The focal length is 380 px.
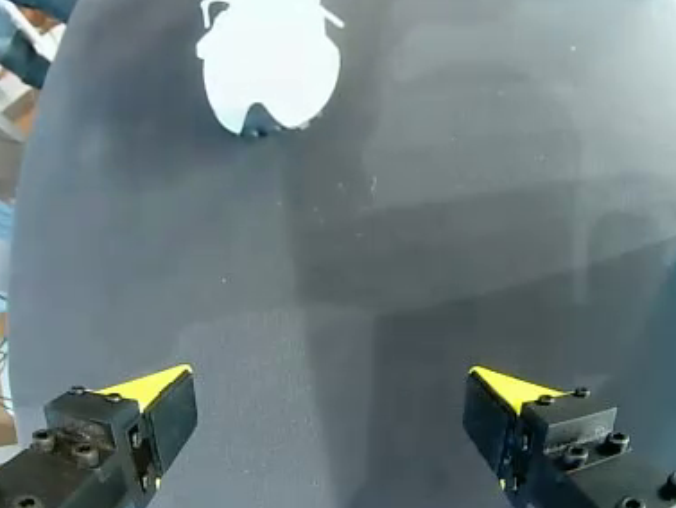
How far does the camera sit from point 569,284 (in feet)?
0.80

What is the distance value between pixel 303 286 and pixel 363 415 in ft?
0.31

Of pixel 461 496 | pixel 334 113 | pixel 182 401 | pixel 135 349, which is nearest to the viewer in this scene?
pixel 182 401

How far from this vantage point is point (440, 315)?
244 mm

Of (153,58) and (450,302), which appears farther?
(153,58)

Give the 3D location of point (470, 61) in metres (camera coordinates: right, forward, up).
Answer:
(0.120, 0.292, 0.171)

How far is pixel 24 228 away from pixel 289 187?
27.8 centimetres

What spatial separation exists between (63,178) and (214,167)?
0.551 ft

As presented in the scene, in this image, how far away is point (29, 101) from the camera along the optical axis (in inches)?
50.02

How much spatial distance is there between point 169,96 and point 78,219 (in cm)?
14.1

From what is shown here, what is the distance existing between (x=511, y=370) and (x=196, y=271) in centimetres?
23.3

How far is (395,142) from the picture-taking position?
0.904 ft

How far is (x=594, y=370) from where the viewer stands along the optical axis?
22.5 centimetres

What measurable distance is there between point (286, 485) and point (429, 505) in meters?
0.10

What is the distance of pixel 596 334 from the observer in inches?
9.12

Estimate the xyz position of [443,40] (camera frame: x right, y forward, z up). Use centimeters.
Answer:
(9.9, 30.0, 19.6)

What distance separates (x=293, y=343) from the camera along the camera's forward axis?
0.24 meters

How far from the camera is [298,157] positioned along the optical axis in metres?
0.28

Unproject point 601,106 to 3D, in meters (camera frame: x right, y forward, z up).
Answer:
(0.254, 0.277, 0.137)

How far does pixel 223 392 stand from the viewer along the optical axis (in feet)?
0.78

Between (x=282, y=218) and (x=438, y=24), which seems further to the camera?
(x=438, y=24)

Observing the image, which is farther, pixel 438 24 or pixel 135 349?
pixel 438 24

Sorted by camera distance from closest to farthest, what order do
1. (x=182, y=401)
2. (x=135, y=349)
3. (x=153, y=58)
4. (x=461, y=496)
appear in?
(x=182, y=401) < (x=461, y=496) < (x=135, y=349) < (x=153, y=58)
